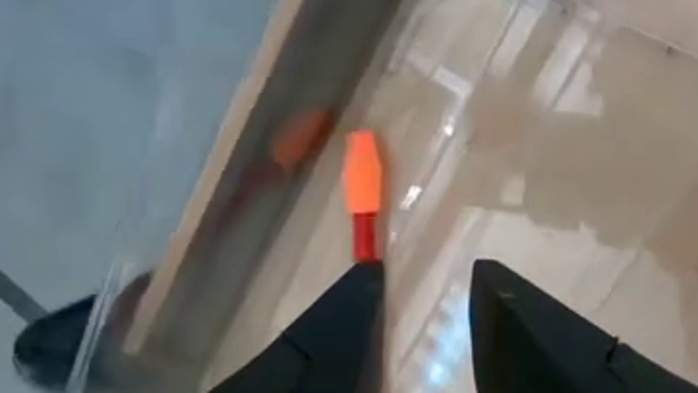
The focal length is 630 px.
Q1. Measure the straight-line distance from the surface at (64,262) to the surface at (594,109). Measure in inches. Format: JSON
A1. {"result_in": 58.5}

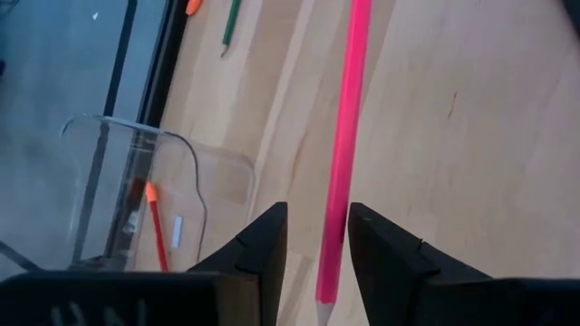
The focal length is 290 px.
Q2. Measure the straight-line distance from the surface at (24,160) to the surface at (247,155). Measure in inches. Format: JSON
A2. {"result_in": 93.1}

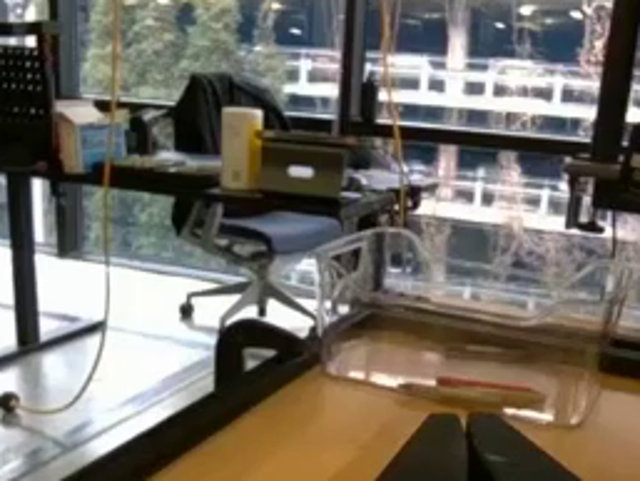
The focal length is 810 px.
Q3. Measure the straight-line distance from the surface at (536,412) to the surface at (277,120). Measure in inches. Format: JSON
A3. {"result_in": 73.1}

